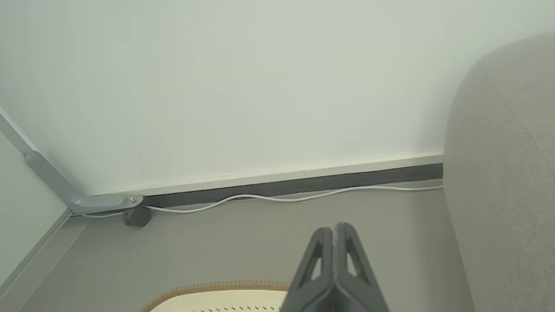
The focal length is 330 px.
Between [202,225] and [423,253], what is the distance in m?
0.541

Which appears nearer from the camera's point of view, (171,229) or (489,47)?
(489,47)

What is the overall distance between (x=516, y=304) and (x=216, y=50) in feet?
2.080

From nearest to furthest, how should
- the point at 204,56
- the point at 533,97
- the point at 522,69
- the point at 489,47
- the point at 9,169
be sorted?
the point at 533,97, the point at 522,69, the point at 489,47, the point at 204,56, the point at 9,169

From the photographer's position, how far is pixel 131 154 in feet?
2.929

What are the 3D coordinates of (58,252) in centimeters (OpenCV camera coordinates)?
(-57.3, 25.4, 92.1)

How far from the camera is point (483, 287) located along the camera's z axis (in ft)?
1.036

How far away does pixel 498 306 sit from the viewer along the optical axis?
27.0 cm

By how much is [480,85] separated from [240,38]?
434mm

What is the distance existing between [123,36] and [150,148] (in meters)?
0.265

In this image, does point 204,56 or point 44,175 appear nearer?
point 204,56

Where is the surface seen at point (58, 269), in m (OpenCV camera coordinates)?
(-0.561, 0.292, 0.895)

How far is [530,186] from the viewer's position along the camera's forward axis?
0.803ft

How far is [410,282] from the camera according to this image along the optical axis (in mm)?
546

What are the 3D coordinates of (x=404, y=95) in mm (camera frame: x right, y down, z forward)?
(251, -122, 658)

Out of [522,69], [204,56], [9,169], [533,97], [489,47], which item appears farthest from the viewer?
[9,169]

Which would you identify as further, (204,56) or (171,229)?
(171,229)

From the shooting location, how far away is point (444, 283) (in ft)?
1.711

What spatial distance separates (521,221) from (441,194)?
48.5cm

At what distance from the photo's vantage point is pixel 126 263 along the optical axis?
832 millimetres

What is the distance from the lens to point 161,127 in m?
0.824

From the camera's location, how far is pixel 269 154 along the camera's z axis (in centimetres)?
81.6

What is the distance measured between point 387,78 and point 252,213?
0.450m
